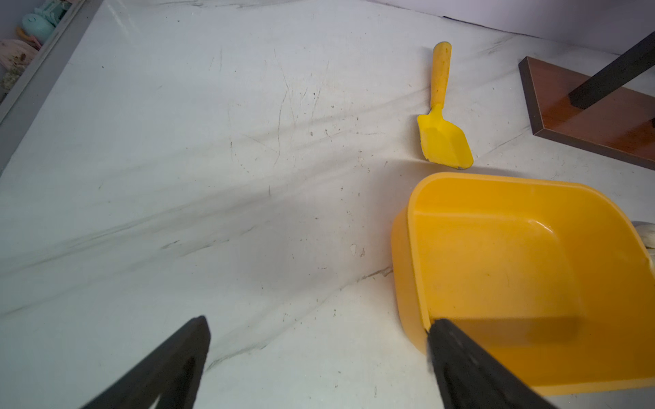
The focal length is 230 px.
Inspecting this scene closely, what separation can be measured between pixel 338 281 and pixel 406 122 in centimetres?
22.5

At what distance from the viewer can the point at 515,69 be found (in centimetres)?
40.7

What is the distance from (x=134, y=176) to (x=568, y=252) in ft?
1.651

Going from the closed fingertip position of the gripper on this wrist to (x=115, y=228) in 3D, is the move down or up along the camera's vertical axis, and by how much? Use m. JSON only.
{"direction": "up", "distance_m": 0.027}

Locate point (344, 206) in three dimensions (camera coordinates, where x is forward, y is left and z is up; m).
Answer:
(0.263, -0.024, -0.005)

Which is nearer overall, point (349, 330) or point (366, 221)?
point (349, 330)

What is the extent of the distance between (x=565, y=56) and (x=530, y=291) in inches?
18.51

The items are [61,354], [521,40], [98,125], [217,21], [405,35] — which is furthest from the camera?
[521,40]

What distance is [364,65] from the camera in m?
0.351

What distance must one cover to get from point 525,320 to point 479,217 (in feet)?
0.361

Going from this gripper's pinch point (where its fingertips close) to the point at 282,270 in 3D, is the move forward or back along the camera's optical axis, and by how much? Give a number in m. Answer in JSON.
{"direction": "forward", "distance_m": 0.132}

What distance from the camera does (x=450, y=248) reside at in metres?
0.260

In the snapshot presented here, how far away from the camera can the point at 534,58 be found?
0.400 metres

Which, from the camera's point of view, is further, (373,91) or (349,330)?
(373,91)

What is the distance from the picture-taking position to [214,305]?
20.8cm

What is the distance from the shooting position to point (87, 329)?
18.8cm

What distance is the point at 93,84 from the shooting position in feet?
0.886

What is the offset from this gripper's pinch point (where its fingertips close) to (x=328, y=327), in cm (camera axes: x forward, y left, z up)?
(12.1, -0.5, -6.0)

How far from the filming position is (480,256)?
263 mm

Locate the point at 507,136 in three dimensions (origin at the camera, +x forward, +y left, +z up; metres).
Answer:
(0.344, -0.276, 0.092)

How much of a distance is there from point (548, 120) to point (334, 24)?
1.180 feet

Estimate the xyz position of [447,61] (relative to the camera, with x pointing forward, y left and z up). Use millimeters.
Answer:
(342, -185, 197)

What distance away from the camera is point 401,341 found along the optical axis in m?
0.221

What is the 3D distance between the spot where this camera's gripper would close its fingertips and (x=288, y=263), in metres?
0.140

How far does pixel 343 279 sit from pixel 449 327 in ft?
0.497

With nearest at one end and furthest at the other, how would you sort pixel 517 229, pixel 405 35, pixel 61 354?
pixel 61 354 < pixel 517 229 < pixel 405 35

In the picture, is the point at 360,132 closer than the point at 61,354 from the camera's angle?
No
